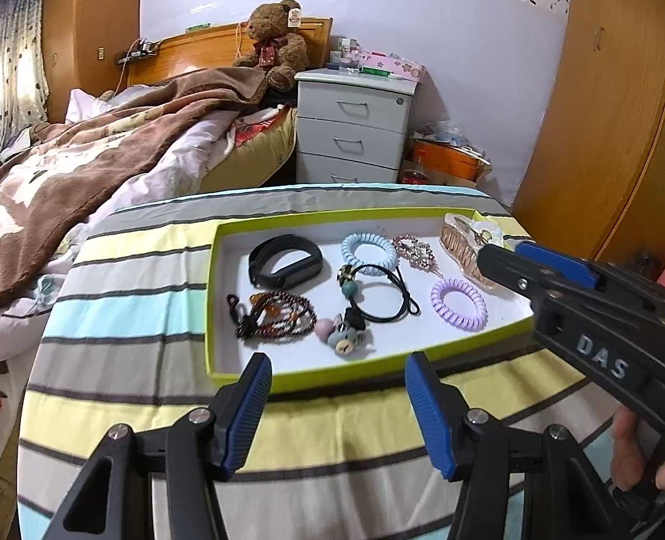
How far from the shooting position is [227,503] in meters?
0.12

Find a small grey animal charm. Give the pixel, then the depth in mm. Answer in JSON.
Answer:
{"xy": [345, 336], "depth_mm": 189}

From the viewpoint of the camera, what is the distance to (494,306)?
0.24m

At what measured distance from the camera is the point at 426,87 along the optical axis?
110.7cm

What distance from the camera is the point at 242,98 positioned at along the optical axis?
0.88m

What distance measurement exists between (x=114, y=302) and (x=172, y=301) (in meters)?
0.07

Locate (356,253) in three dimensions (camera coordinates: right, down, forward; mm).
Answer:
(23, -16, 279)

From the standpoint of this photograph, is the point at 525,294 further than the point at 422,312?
No

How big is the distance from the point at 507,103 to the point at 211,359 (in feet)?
4.88

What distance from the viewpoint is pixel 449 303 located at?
24.1 cm

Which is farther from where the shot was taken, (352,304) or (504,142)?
(504,142)

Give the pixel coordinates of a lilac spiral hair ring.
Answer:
(459,304)

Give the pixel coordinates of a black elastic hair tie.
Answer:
(380, 296)

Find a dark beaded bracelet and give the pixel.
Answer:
(277, 320)

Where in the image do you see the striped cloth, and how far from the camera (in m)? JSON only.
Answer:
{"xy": [151, 317], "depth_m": 0.207}

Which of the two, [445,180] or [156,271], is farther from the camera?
[445,180]

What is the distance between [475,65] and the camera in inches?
38.11

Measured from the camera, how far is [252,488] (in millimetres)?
129

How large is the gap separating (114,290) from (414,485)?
29.3 cm

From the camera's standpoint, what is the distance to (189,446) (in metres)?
0.06

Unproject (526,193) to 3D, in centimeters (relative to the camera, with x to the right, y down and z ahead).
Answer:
(90.5, -36.8, 112.2)

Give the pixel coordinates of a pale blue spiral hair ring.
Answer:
[369, 250]

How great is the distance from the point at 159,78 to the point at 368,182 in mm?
1561
